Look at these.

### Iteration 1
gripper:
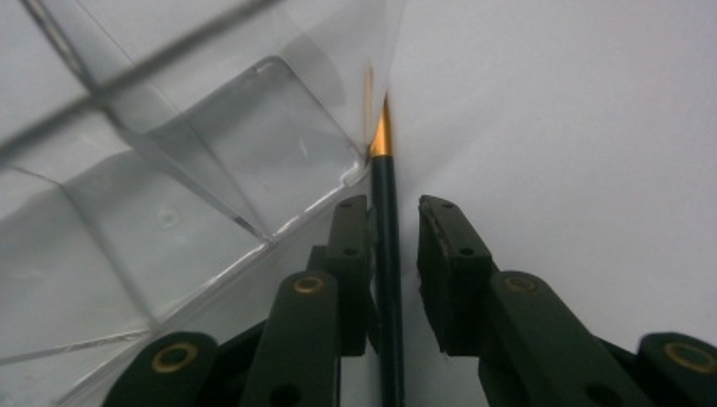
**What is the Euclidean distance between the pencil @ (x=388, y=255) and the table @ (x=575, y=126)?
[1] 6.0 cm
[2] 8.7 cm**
[2] 8.7 cm


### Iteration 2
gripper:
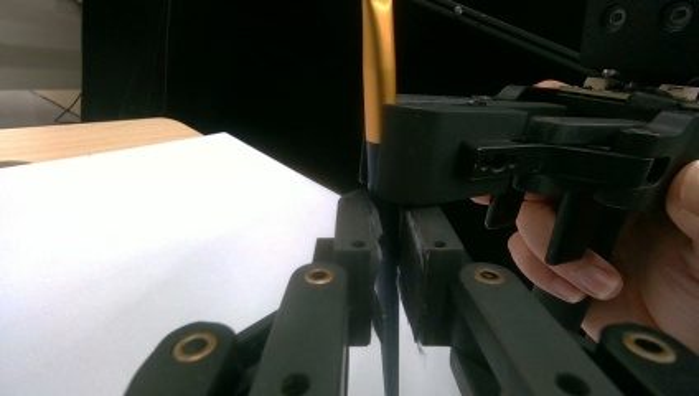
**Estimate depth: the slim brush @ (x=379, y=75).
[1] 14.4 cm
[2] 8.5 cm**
[2] 8.5 cm

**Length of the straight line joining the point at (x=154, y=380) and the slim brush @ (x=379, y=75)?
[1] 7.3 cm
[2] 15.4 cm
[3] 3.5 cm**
[1] 7.3 cm

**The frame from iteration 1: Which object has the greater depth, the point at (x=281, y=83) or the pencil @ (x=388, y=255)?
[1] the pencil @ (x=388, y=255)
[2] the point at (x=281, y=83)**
[2] the point at (x=281, y=83)

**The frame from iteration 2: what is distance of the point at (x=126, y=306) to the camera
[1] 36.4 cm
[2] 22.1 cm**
[2] 22.1 cm

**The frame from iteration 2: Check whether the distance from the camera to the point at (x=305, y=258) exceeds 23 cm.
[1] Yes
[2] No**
[1] Yes

